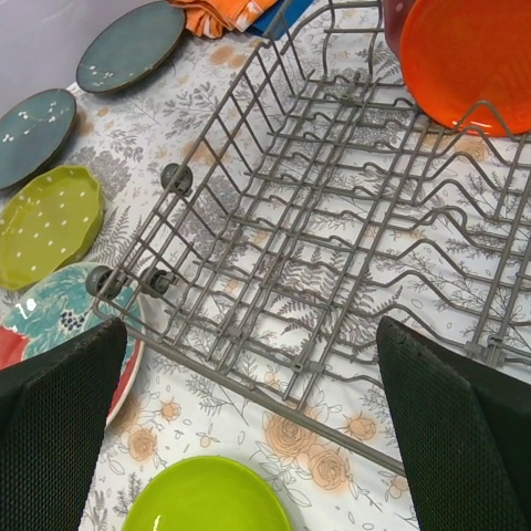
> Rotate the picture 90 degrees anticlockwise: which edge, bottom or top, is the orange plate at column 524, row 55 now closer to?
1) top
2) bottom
1
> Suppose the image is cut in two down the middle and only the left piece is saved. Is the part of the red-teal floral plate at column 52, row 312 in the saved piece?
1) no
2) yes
2
